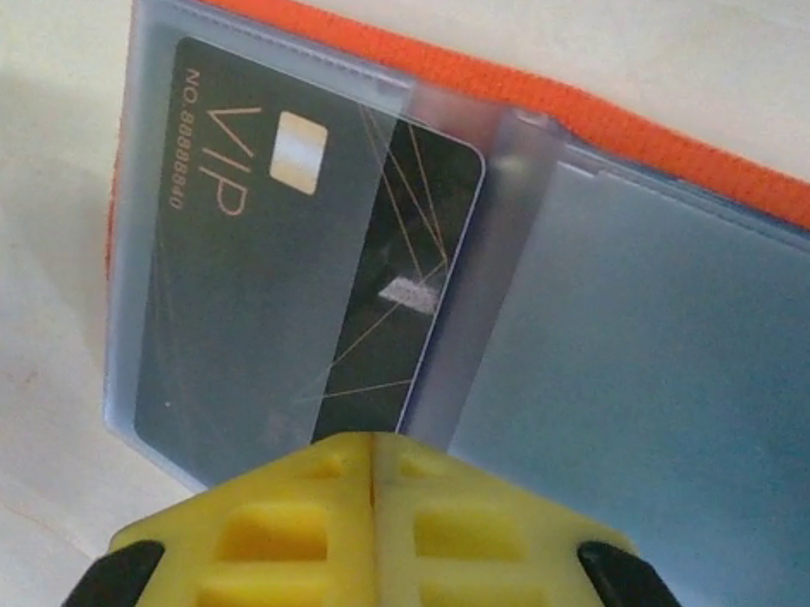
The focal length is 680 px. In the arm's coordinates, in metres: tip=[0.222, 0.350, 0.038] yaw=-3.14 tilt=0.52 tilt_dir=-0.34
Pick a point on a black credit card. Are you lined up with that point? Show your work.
Black credit card: pixel (313, 277)
Going straight down, the gripper lands at: (425, 402)
Error right in the picture ≈ -0.021 m
Error up in the picture ≈ 0.018 m
Picture right, in the arm's axes = (cos(yaw), sin(yaw)) = (cos(-3.14), sin(-3.14)) = (-1.000, -0.002)
Picture up, in the arm's axes = (-sin(yaw), cos(yaw)) = (0.002, -1.000)
Move = error right * picture right + error up * picture up = -0.021 * (-1.000, -0.002) + 0.018 * (0.002, -1.000) = (0.021, -0.018) m
Goal = tip + move = (0.222, 0.350) + (0.021, -0.018) = (0.243, 0.332) m
Length of the move = sqrt(0.021^2 + (-0.018)^2) = 0.028 m
Lined up (within 0.02 m)? 0.028 >= 0.02, so no
